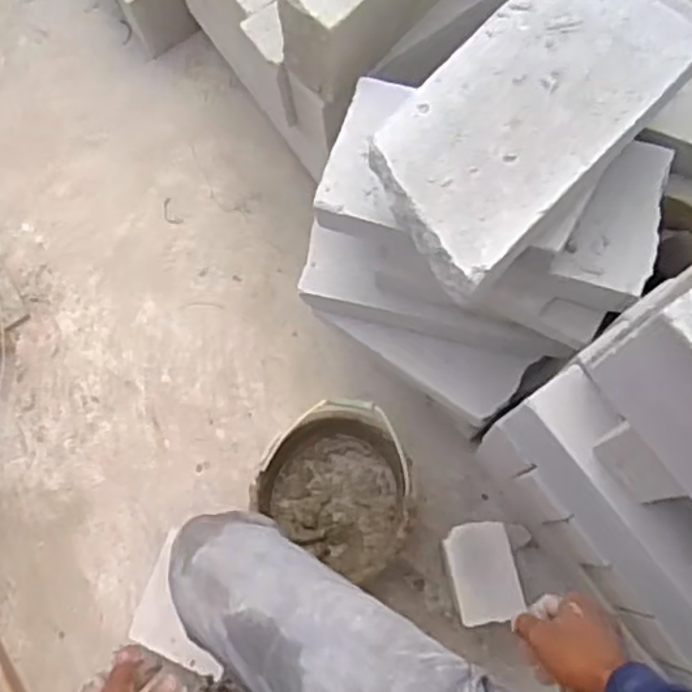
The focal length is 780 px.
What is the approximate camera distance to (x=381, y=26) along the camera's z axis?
3.397ft

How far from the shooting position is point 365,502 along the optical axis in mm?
1327

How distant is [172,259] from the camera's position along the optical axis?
1550 mm

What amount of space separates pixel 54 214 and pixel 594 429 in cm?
118.9

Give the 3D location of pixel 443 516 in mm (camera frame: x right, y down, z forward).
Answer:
(167, 295, 1400)

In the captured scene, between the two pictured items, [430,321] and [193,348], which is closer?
[430,321]

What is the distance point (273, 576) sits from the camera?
28.34 inches

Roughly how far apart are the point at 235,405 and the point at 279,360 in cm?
12.1

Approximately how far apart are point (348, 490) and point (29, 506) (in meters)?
0.611

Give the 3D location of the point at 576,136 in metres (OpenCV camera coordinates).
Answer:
(0.240, -0.220, 0.820)

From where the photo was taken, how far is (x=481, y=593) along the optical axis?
3.992ft

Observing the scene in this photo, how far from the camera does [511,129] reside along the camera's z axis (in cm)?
82.9

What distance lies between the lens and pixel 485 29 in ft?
2.775

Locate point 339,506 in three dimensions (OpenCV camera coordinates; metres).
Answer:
(-0.013, 0.266, 1.330)

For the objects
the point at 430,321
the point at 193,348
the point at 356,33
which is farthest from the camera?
the point at 193,348

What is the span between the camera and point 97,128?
1.612 meters

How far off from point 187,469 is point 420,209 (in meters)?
0.831

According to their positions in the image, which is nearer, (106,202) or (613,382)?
(613,382)

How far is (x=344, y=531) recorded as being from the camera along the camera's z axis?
1.325 metres

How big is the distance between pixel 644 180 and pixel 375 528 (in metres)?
0.683

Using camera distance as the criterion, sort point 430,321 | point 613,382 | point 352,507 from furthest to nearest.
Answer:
1. point 352,507
2. point 430,321
3. point 613,382

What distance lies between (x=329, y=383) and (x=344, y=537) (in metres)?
0.293

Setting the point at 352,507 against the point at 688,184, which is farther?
the point at 352,507
